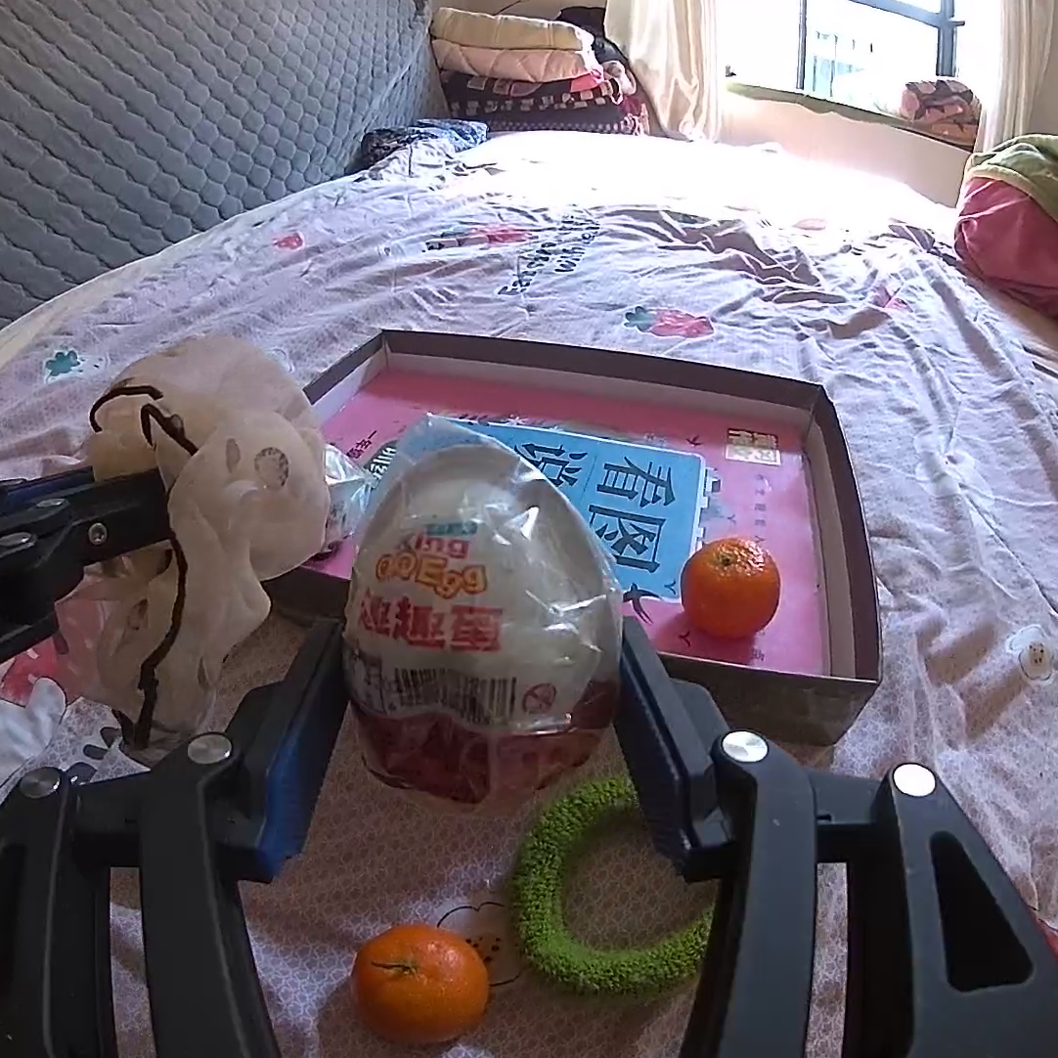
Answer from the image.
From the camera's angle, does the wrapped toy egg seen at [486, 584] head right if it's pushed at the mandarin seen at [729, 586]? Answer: yes
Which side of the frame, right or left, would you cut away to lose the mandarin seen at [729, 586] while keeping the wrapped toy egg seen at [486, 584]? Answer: right
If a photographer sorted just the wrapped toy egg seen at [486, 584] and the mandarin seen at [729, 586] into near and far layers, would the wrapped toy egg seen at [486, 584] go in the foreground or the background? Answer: the foreground
